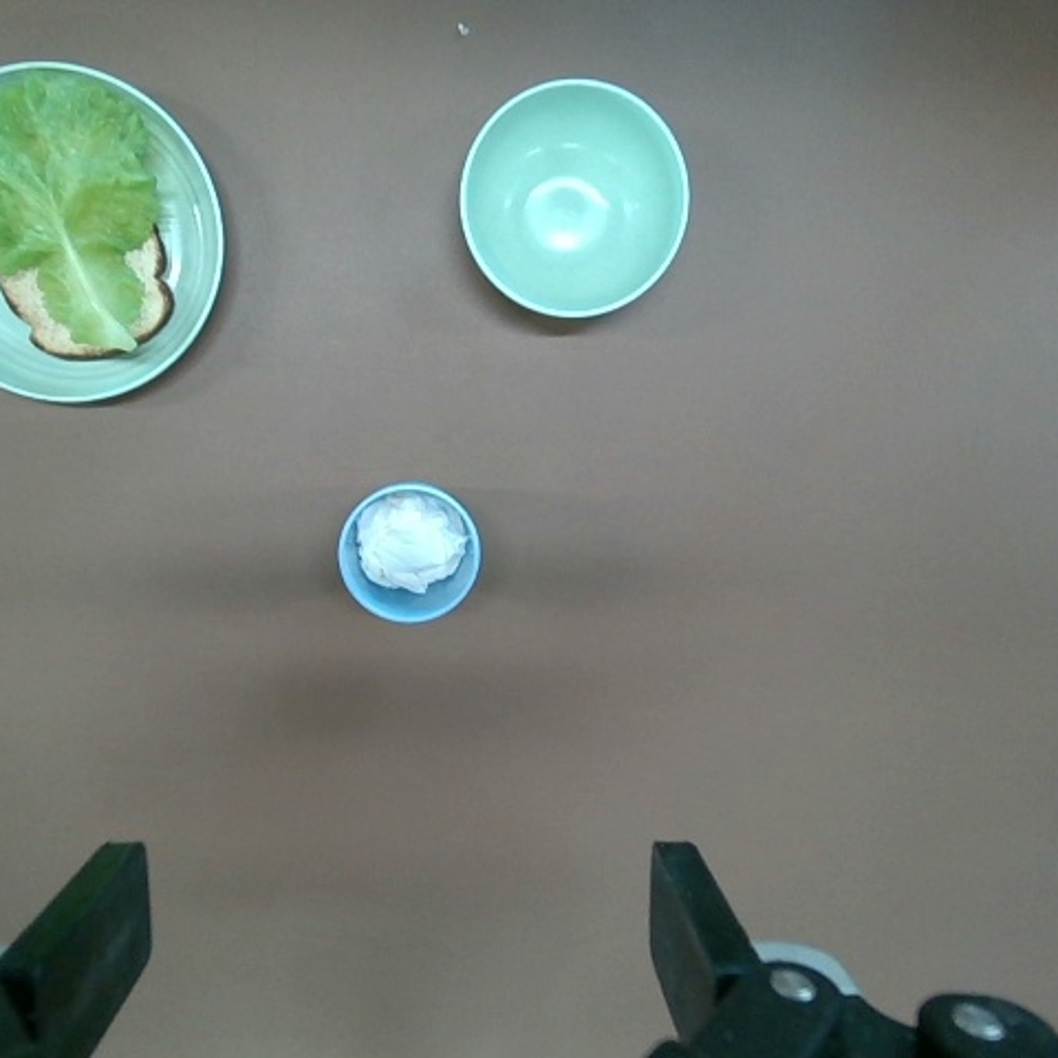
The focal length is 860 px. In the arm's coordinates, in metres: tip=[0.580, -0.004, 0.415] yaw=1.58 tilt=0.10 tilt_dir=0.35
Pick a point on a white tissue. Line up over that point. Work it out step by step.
White tissue: pixel (413, 538)
Going straight down, the gripper lands at: (418, 533)
Offset right in the picture ≈ -0.004 m
Offset up in the picture ≈ -0.003 m
Picture right, in the arm's axes = (cos(yaw), sin(yaw)) = (cos(1.58), sin(1.58)) = (-0.009, 1.000)
Picture up, in the arm's axes = (-sin(yaw), cos(yaw)) = (-1.000, -0.009)
Move = offset right * picture right + offset up * picture up = -0.004 * (-0.009, 1.000) + (-0.003) * (-1.000, -0.009) = (0.003, -0.004) m
Target = tip + move = (0.580, -0.004) + (0.003, -0.004) = (0.583, -0.008) m
Length of the move = sqrt(0.003^2 + (-0.004)^2) = 0.005 m
Lined up already (within 0.02 m)? 0.005 < 0.02, so yes
